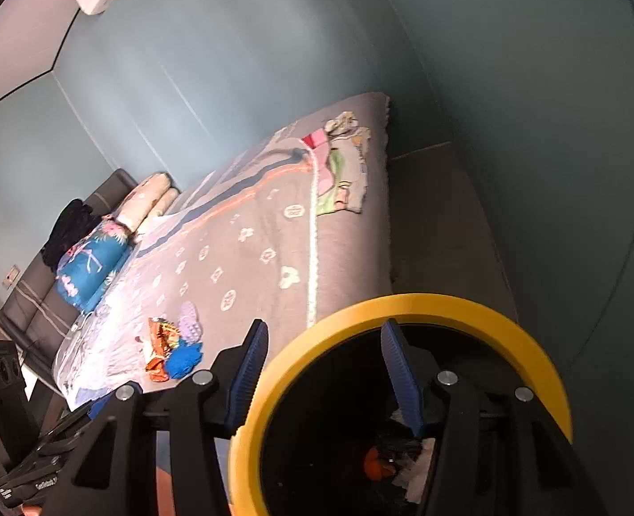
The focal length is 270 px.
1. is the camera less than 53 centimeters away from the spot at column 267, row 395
yep
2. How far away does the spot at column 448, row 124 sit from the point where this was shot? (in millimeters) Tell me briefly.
In this image, the depth of the spot at column 448, row 124 is roughly 1265 millimeters.
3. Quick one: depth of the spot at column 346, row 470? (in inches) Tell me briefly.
The spot at column 346, row 470 has a depth from the camera of 10.6 inches.
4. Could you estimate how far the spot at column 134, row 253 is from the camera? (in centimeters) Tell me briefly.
From the lens, the spot at column 134, row 253 is about 158.5 centimeters away.
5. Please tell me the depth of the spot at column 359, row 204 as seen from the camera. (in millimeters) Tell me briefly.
The spot at column 359, row 204 appears at a camera distance of 551 millimeters.
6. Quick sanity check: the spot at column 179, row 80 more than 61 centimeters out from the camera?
yep
